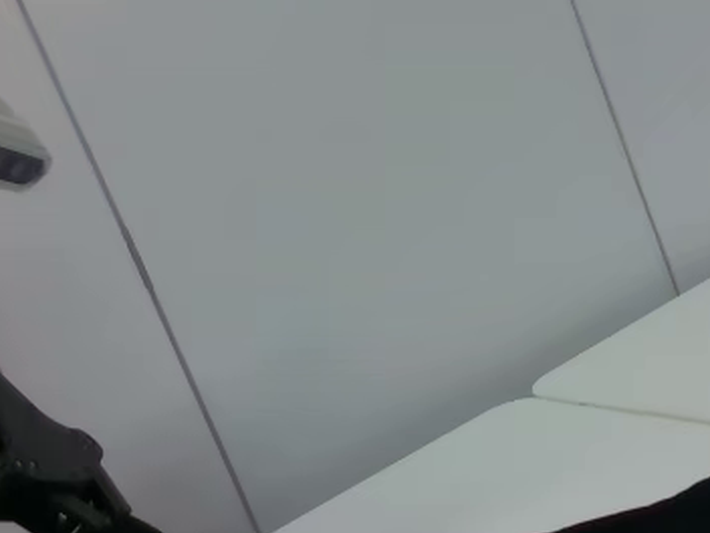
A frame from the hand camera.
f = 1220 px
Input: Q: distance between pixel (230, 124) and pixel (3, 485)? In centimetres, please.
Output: 36.4 cm.
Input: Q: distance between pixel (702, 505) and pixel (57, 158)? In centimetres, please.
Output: 45.9 cm.
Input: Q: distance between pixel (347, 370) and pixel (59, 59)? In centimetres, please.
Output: 29.3 cm.
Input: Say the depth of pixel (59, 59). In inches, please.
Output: 31.5 in.
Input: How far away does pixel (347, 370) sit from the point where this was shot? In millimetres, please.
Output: 886 mm.
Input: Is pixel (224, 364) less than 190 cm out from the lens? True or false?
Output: True.
